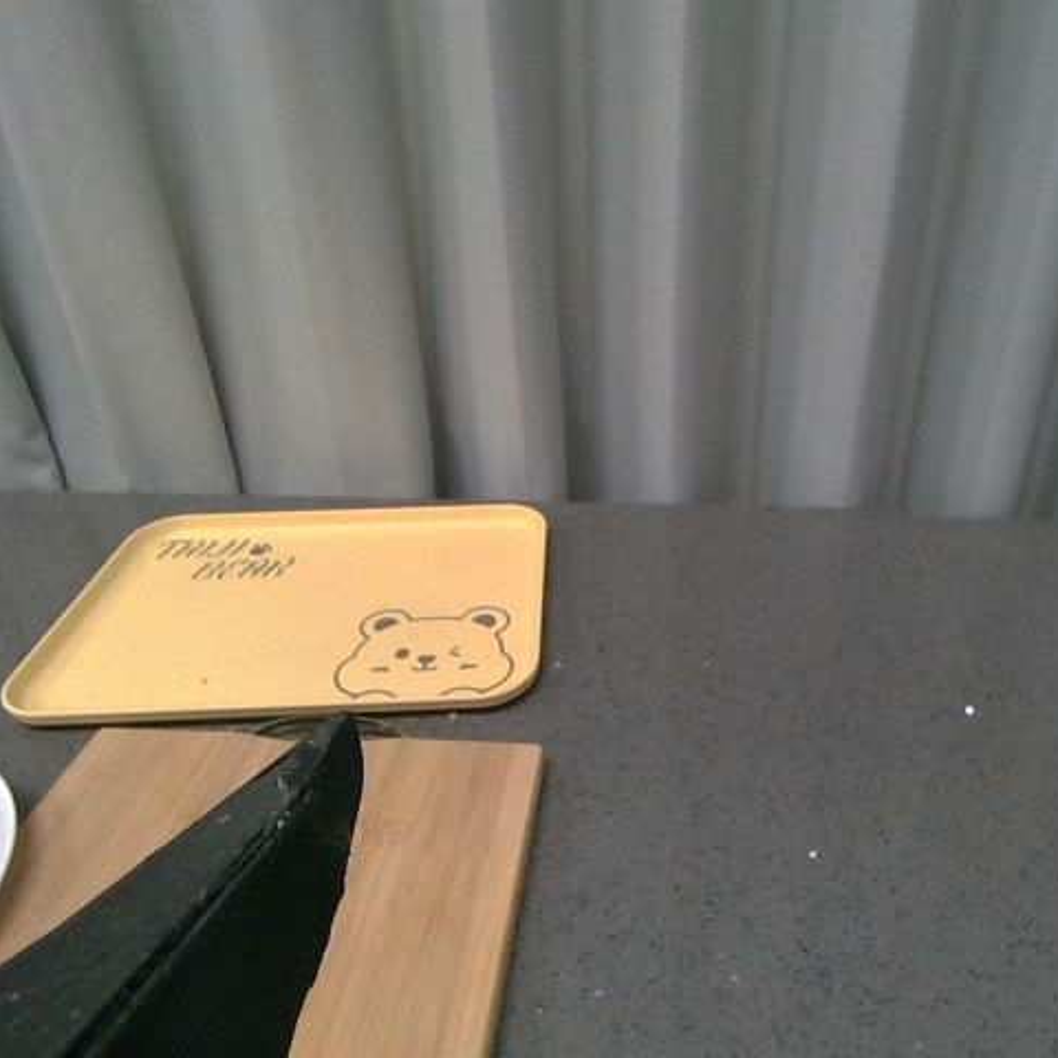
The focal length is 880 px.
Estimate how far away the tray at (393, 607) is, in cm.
56.1
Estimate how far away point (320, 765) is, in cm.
8.8
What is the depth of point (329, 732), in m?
0.092
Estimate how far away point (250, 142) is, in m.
0.577
